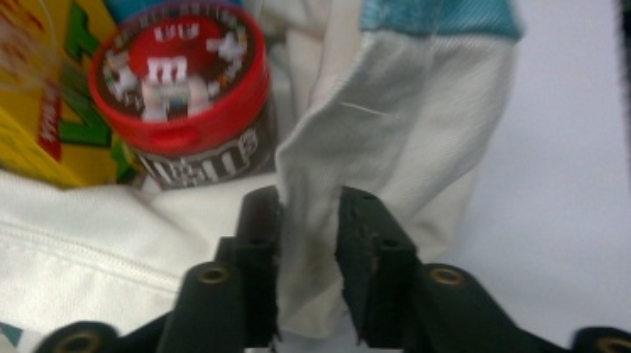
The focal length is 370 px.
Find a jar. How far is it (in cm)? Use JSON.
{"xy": [178, 78], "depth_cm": 12.2}
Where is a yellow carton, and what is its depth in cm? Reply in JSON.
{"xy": [4, 51], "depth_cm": 11.2}
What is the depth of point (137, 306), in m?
0.14
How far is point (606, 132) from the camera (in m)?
0.18
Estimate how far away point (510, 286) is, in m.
0.15
